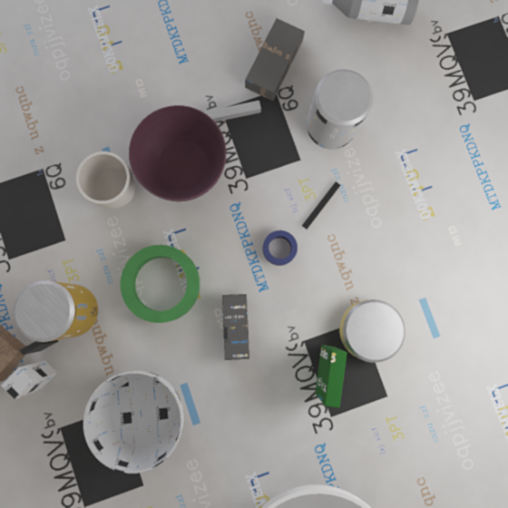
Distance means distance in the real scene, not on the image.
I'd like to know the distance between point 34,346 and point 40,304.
77mm
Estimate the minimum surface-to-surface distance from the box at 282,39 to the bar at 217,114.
13mm
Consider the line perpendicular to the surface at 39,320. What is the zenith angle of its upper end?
0°
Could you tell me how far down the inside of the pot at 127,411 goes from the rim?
62mm
